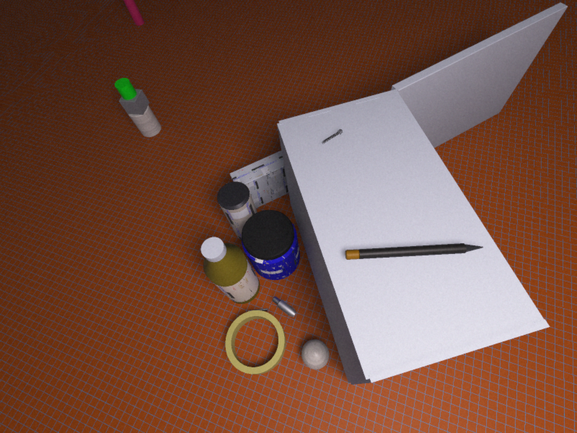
Seen from the camera, the can near (236,205) lies at a depth of 501 mm.
Seen from the camera, of the plug near (284,307) and pixel (36,6) the further one is pixel (36,6).
The straight-line distance between the can near (236,205) and the ball near (315,354) is 253 mm.
distance from the plug near (284,307) to the pen near (410,251) is roughly 270 mm
In camera coordinates, pixel (32,393) has a depth of 526 mm.
Pixel (545,287) is at a depth of 529 mm.
